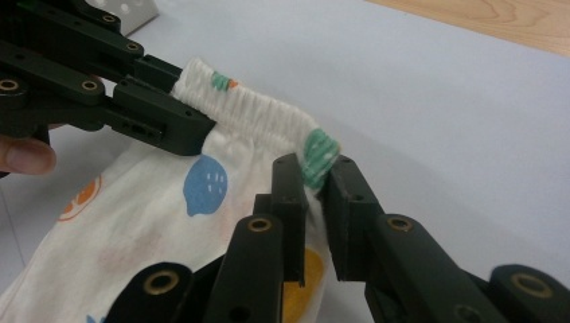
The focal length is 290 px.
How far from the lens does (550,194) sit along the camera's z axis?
0.430 feet

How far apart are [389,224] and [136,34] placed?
31.3 centimetres

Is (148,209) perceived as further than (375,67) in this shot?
No

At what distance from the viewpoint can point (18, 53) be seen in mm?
107

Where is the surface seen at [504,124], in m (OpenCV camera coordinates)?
(0.117, -0.019, 0.154)

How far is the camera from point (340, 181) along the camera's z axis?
0.086 meters

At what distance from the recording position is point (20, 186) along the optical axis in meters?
0.209

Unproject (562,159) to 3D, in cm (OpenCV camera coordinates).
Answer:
(13.2, -0.1, 13.8)

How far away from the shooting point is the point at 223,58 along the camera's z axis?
239mm

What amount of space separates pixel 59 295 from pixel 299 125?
0.388 ft

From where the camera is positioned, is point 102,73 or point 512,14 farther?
point 512,14

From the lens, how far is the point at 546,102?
15.6cm

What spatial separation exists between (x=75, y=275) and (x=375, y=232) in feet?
0.421

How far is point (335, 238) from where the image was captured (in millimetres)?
83

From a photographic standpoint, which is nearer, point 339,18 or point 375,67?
point 375,67

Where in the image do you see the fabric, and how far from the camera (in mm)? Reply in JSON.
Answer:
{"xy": [155, 222], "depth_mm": 135}

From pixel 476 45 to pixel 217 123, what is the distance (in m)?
0.179

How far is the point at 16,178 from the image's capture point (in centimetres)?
21.5
